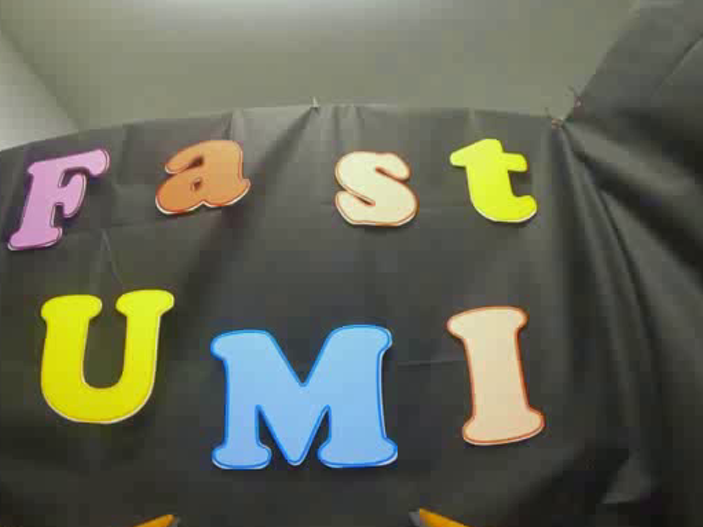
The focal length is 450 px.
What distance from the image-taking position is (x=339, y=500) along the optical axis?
2.341ft

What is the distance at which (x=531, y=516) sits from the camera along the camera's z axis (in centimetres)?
68.6

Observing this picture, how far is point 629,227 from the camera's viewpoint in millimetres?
938

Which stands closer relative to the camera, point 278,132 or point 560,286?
point 560,286

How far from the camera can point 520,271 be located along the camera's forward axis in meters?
0.95

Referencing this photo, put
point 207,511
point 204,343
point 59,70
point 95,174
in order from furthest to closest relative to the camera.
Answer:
point 59,70
point 95,174
point 204,343
point 207,511

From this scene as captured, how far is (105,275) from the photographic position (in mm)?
898

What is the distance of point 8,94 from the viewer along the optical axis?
210.5cm

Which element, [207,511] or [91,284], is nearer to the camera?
[207,511]

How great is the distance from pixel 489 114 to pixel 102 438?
137.7 centimetres

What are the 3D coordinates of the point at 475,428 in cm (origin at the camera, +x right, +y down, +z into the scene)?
(25.1, 35.0, 77.8)

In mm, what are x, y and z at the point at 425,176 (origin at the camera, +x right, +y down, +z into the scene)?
(188, -249, 1081)

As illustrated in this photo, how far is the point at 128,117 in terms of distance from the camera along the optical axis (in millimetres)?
2863

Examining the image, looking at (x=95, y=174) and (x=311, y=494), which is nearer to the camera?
(x=311, y=494)

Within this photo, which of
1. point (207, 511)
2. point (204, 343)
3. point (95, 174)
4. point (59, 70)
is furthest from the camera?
point (59, 70)

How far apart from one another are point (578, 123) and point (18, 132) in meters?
3.06

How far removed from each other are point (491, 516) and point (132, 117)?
3.40m

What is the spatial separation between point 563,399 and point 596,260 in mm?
372

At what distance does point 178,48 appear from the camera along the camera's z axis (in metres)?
2.33

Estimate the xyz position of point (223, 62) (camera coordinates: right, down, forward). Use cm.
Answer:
(-73.8, -148.6, 246.5)

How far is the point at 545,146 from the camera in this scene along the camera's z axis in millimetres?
1140

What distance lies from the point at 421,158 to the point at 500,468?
0.84m

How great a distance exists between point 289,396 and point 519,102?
263.4 cm
